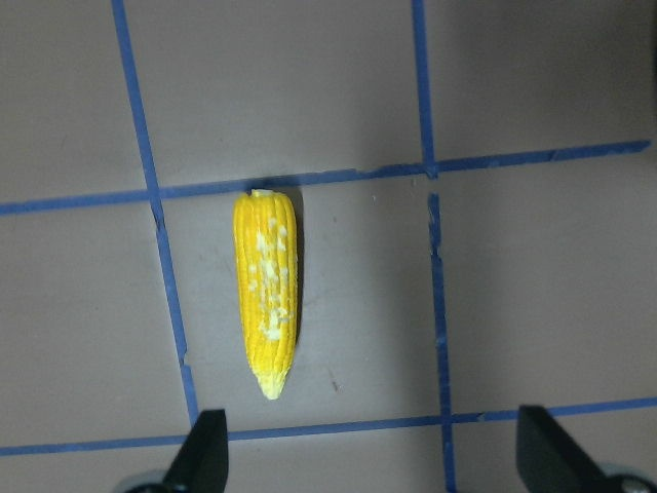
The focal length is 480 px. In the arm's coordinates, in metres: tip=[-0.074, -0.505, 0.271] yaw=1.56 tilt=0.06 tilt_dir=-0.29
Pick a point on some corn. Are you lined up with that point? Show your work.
Corn: at (263, 215)
Going straight down, the gripper lands at: (352, 261)
Error right in the image: about -0.070 m
Error up in the image: about 0.047 m
Image right, in the arm's axes = (cos(yaw), sin(yaw)) = (cos(1.56), sin(1.56)) = (0.011, 1.000)
Image up, in the arm's axes = (-sin(yaw), cos(yaw)) = (-1.000, 0.011)
Move = error right * image right + error up * image up = -0.070 * (0.011, 1.000) + 0.047 * (-1.000, 0.011) = (-0.048, -0.069) m
Goal = tip + move = (-0.074, -0.505) + (-0.048, -0.069) = (-0.122, -0.574) m
Length of the move = sqrt((-0.048)^2 + (-0.069)^2) = 0.084 m
Lined up (within 0.02 m)? 0.084 >= 0.02, so no
